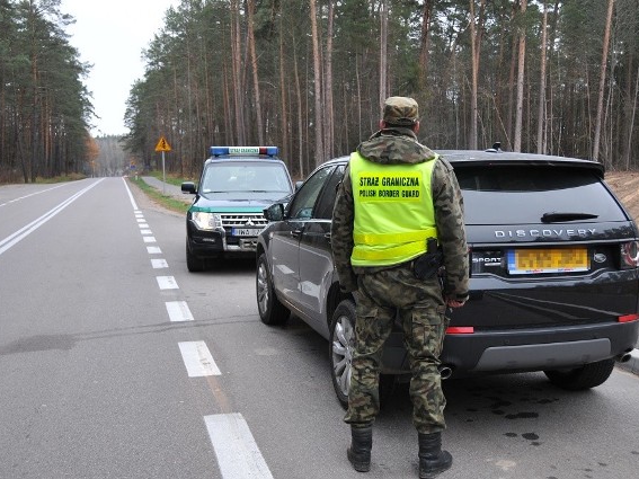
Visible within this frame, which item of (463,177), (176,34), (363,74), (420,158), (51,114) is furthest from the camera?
(51,114)

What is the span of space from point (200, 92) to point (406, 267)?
203 feet

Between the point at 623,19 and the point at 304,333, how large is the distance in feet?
142

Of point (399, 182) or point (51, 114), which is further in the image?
point (51, 114)

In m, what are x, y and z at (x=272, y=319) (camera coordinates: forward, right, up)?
(6.82, -0.51, -0.86)

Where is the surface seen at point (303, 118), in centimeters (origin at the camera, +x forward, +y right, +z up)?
(5737, -144, 1098)

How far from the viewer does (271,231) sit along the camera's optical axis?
663 cm

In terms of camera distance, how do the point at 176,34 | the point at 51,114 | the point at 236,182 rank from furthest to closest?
the point at 51,114 > the point at 176,34 > the point at 236,182

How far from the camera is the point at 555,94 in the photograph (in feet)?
187

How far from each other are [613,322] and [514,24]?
2821 cm

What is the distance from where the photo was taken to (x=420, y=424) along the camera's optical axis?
134 inches

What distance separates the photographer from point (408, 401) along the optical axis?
179 inches

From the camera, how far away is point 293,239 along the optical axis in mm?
5715

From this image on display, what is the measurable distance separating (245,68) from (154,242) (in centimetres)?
2660

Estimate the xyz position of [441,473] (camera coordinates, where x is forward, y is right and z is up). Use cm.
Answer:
(343, 66, -128)

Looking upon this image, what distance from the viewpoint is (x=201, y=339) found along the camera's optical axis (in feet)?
20.6

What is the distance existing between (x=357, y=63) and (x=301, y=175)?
1016cm

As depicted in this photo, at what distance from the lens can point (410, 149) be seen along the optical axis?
3.34 meters

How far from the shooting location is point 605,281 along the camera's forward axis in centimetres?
390

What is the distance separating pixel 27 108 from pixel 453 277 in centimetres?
6761

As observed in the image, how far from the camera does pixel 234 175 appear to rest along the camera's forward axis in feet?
38.1

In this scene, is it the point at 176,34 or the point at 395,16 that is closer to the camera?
the point at 395,16
